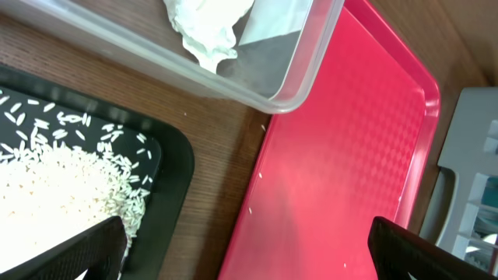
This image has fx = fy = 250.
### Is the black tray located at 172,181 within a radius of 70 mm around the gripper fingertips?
No.

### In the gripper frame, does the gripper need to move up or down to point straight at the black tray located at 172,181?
down

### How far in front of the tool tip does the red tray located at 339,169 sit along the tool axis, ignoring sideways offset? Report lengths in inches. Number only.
7.0

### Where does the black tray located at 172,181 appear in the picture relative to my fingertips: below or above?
Above.

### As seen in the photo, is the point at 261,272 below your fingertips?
Yes.

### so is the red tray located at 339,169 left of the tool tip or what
No.

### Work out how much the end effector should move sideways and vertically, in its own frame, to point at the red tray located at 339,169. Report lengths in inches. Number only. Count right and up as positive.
(4.1, -3.4)

